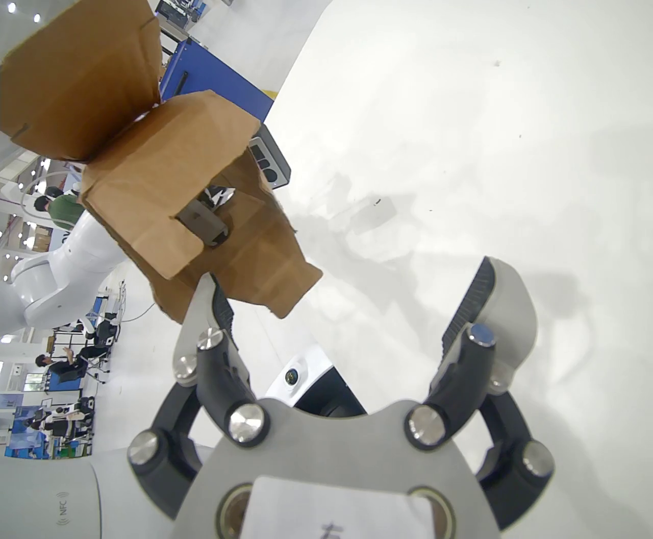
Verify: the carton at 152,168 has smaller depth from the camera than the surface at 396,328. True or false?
true
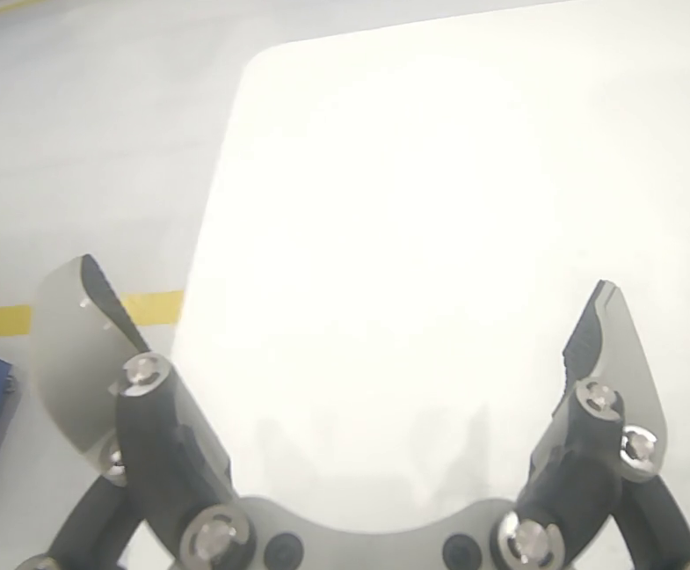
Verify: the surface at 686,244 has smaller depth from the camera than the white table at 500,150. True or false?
true
